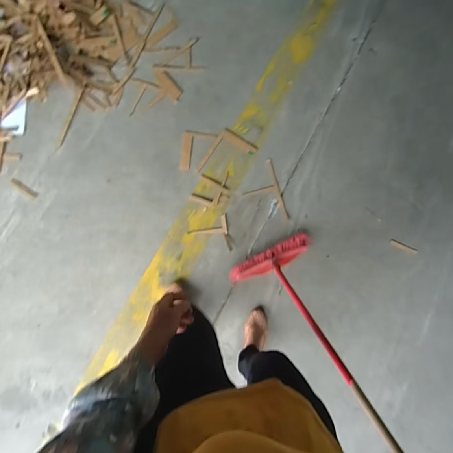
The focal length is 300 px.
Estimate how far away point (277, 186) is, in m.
1.264
